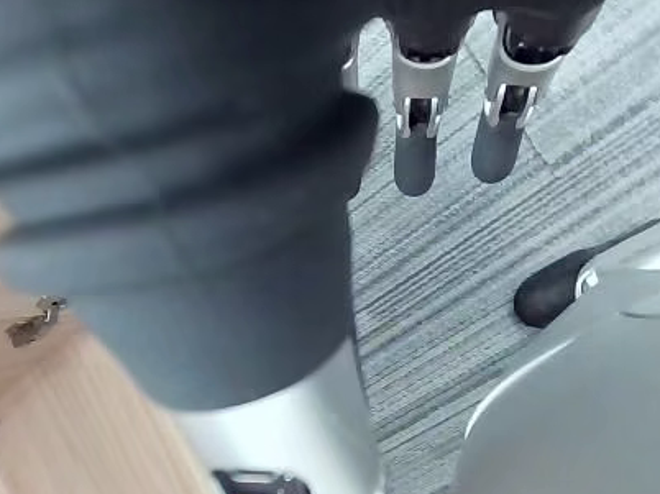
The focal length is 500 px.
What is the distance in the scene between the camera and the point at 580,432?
0.401 feet

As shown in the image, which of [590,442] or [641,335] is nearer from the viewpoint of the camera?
[590,442]

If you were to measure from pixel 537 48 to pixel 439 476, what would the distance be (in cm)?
59.3

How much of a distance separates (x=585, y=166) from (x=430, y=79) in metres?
0.469

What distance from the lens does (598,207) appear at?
0.543 meters

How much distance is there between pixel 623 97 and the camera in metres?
0.539

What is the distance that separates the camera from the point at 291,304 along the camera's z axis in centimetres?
5.5

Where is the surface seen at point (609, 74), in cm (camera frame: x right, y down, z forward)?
(30.0, -18.4, 54.4)

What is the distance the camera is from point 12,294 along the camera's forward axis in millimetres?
568

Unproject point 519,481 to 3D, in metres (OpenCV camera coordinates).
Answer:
(0.048, 0.059, 0.118)

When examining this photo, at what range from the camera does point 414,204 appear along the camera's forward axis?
62.6 cm

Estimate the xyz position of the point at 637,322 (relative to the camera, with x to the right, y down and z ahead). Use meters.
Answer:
(0.107, 0.026, 0.167)

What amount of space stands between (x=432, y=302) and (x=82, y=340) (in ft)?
1.651

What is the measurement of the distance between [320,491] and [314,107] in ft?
0.153

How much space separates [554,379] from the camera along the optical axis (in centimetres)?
15.6

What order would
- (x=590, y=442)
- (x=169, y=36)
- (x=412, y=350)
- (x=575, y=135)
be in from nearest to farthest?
(x=169, y=36)
(x=590, y=442)
(x=575, y=135)
(x=412, y=350)

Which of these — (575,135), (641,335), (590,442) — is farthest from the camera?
(575,135)

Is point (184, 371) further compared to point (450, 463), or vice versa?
point (450, 463)

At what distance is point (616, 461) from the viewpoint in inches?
4.17

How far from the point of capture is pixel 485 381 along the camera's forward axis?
58.5cm

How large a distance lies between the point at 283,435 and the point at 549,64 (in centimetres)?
12.9

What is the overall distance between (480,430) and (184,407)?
0.119 m

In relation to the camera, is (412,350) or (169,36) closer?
(169,36)
